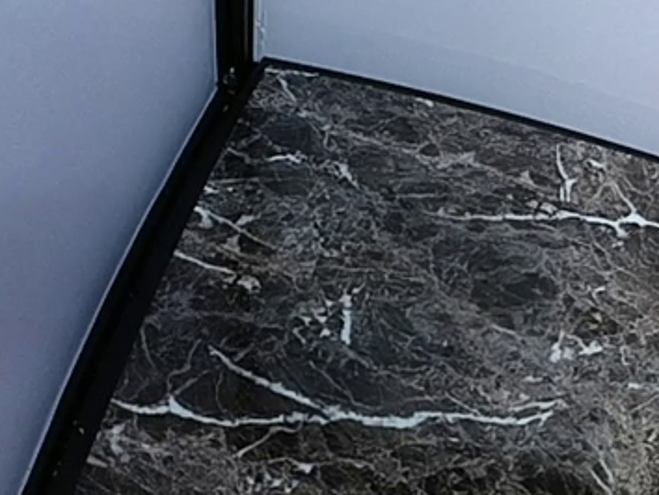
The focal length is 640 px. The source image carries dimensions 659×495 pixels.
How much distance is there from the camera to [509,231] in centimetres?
48.7

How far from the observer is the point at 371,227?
18.82 inches

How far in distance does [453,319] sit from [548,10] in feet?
0.95

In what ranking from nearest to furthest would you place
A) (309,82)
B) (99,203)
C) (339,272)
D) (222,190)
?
(99,203) → (339,272) → (222,190) → (309,82)

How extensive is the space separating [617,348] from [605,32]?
28.3 cm

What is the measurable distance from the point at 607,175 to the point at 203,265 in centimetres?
36.1

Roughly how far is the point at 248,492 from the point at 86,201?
0.21m

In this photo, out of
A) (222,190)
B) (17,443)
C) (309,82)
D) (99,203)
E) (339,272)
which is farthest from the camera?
(309,82)

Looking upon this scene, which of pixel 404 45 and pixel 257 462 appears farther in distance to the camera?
pixel 404 45

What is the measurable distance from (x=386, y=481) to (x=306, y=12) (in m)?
0.42

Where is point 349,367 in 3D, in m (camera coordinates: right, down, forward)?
(0.012, 0.077, 0.406)

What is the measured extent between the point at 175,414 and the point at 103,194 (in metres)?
0.16

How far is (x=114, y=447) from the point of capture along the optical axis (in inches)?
14.21

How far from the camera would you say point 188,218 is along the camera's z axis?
0.47 m

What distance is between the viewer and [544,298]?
45.1 cm

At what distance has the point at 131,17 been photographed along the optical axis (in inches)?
15.83

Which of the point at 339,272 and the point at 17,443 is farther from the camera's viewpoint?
the point at 339,272

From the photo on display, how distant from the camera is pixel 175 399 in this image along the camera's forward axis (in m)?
0.38

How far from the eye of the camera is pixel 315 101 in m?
0.56

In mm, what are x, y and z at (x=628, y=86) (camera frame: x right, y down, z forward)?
(280, -155, 546)

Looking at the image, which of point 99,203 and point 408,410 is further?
point 99,203

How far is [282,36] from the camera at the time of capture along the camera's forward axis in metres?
0.60

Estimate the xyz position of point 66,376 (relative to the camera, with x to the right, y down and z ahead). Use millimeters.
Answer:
(-184, 88, 413)
